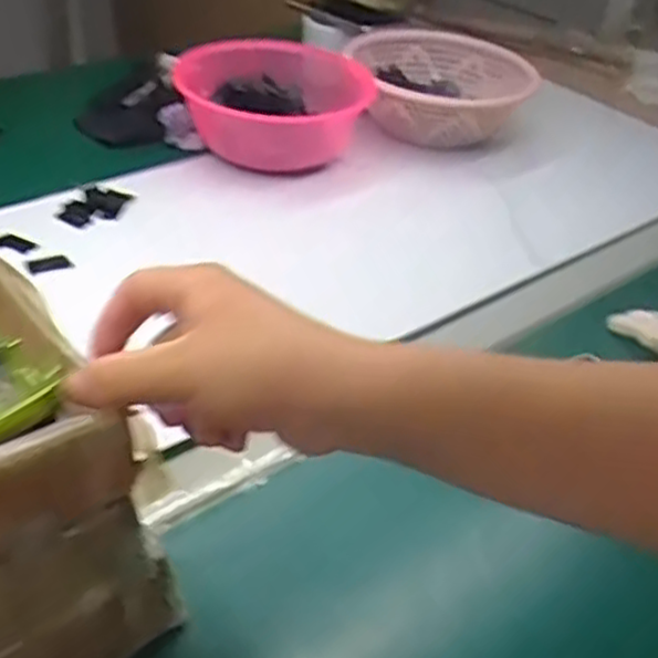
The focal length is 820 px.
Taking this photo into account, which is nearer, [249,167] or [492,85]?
[249,167]

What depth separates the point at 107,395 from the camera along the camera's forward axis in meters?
0.315

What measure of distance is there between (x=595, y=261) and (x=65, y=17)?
1383 mm

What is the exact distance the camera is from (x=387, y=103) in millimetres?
854

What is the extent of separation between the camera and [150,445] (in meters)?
0.336

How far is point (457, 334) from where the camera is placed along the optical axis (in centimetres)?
138.8

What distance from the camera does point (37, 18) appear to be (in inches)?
73.05

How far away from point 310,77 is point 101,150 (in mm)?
232

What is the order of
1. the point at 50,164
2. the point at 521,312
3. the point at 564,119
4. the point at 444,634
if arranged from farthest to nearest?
the point at 521,312 > the point at 564,119 > the point at 50,164 > the point at 444,634

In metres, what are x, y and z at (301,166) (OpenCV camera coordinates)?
(-0.027, -0.157, 0.797)

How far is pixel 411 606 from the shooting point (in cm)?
45.6

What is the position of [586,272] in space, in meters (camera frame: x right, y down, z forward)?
(0.353, -0.077, 1.135)

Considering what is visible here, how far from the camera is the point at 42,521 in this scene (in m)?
0.315

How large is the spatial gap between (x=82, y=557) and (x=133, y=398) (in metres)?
0.078

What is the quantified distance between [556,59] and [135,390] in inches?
36.96

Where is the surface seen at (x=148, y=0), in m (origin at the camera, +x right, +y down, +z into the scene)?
(-0.325, -0.592, 1.483)

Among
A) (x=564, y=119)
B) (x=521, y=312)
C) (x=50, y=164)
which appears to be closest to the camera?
(x=50, y=164)

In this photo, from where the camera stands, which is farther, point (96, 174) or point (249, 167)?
point (96, 174)

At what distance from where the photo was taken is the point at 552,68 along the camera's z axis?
111.3 cm

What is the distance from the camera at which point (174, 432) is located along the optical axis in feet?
1.116

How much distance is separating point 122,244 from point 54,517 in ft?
1.323

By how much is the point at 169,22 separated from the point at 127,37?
0.137 m

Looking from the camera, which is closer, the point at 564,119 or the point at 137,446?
the point at 137,446
